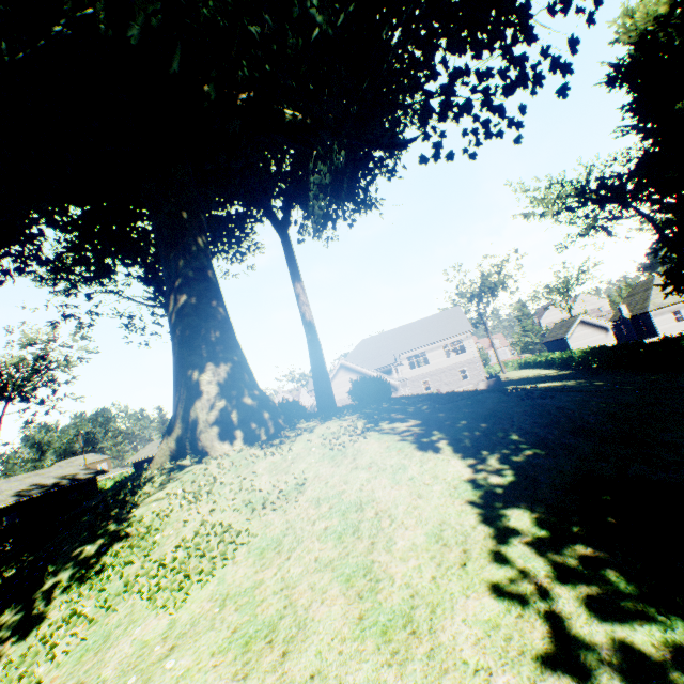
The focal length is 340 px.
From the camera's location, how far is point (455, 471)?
6.21 m

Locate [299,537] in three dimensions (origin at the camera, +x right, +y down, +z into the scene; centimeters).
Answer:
(-66, 303, 531)

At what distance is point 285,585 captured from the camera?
4402 millimetres

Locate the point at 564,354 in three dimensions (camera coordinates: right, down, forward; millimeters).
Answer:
(25798, 1423, 39594)

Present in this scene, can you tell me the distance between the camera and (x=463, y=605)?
11.3 feet

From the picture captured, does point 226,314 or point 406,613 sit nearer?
point 406,613

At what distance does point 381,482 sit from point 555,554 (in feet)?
9.79

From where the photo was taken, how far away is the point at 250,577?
4.73 meters

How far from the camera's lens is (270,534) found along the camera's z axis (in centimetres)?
554

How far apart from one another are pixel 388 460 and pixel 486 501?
7.14 ft

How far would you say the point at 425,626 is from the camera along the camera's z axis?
3.33 m

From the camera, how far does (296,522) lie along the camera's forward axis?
5684 millimetres

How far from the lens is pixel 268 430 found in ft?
35.0

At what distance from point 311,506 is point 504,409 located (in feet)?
17.5

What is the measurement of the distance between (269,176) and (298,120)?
11.3 meters

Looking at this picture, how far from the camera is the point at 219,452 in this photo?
9852mm

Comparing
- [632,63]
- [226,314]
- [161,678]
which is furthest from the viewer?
[632,63]

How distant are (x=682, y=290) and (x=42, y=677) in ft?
116

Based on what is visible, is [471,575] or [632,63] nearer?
[471,575]

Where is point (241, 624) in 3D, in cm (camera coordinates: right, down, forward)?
(-117, 327, 396)

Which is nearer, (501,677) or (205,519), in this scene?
(501,677)

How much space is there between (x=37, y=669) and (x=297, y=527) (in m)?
3.62

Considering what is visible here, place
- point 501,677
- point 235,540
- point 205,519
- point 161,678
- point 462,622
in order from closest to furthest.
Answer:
point 501,677, point 462,622, point 161,678, point 235,540, point 205,519
